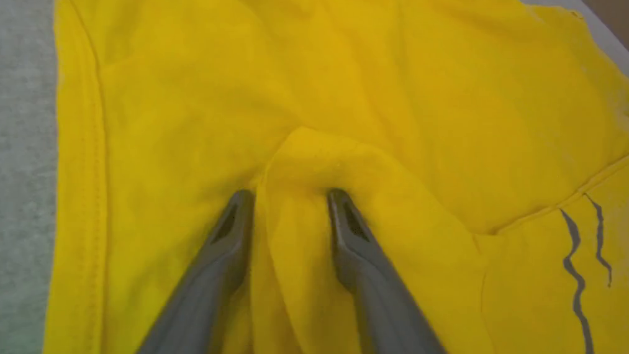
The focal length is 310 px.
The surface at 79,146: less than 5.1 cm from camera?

No

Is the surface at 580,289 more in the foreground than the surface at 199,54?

No

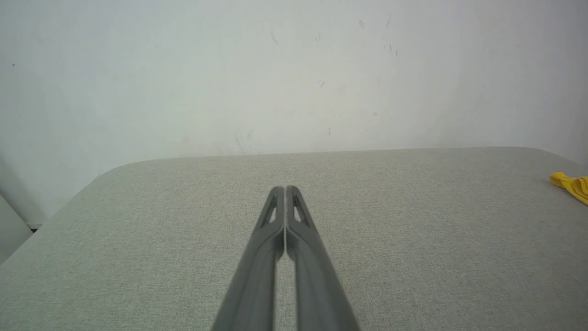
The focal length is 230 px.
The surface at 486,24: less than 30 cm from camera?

No

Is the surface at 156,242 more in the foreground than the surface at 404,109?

Yes

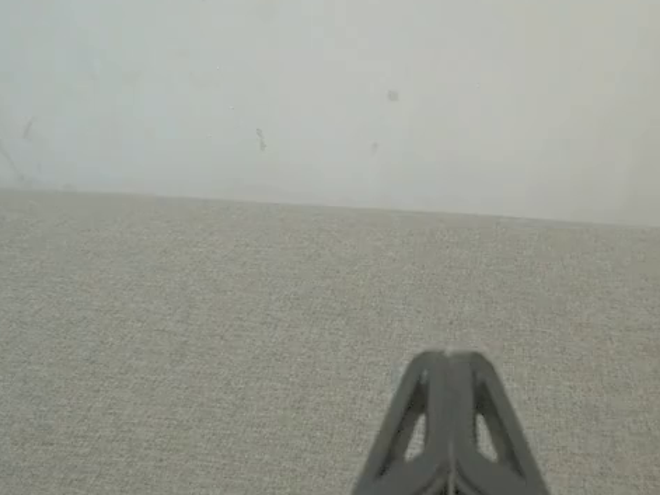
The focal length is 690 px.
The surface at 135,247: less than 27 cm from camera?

No

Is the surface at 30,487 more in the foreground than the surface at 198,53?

Yes

